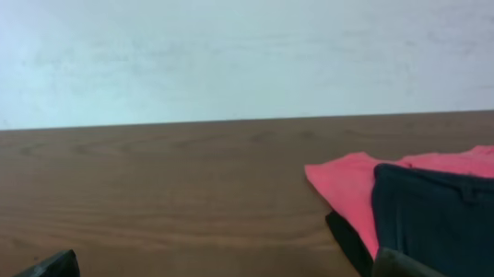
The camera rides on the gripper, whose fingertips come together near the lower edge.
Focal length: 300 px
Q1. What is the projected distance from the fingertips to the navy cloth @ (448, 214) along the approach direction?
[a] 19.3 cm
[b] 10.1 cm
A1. a

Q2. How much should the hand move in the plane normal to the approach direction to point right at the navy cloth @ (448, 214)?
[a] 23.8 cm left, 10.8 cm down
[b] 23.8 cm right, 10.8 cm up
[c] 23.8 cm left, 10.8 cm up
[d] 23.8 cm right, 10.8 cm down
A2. d

